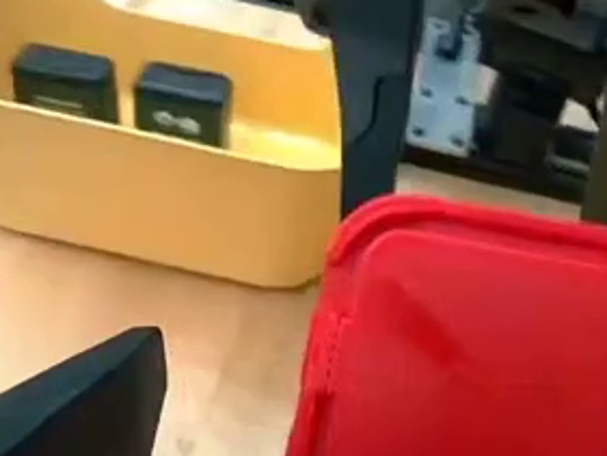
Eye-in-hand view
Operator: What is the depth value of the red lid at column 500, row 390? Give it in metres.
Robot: 0.086 metres
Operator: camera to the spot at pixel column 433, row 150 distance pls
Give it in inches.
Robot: 20.8 inches
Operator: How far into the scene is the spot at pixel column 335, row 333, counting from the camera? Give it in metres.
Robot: 0.091 metres
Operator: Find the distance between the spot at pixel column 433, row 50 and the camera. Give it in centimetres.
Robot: 62.4 centimetres
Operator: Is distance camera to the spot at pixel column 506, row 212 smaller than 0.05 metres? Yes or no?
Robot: No
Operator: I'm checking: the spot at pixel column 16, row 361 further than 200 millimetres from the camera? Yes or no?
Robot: Yes
